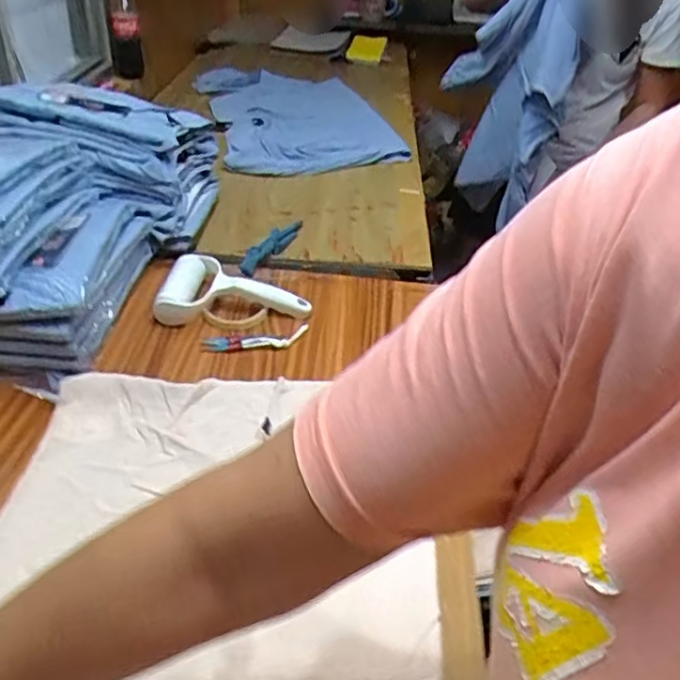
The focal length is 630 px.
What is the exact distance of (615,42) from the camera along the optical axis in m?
1.34

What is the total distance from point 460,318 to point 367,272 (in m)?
0.67

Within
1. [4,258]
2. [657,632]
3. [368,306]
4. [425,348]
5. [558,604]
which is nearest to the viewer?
[657,632]

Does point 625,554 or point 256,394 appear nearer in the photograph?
point 625,554

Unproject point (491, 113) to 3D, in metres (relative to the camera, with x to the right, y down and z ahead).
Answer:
(0.334, -0.500, 1.379)

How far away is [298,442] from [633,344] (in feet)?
0.46

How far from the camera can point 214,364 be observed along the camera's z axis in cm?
75.6

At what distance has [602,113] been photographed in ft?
4.96

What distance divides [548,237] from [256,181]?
3.328 feet

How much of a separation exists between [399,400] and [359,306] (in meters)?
0.62

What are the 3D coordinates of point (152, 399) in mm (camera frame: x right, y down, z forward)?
(-204, 65, 681)

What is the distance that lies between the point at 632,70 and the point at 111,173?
4.124 ft

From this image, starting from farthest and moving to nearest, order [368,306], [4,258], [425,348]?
[368,306]
[4,258]
[425,348]

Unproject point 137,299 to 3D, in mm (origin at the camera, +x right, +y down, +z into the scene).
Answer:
(-268, -54, 830)

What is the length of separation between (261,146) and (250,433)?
719 millimetres

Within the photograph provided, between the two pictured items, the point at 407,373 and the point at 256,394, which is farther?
the point at 256,394

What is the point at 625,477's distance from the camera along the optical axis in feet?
0.70

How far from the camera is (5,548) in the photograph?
53.6 cm

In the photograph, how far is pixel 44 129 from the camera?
816 millimetres

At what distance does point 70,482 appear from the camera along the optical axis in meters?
0.60

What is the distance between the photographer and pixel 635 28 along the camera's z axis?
1.41 metres

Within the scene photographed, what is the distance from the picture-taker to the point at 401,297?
889 millimetres

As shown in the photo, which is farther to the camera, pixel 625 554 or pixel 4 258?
pixel 4 258
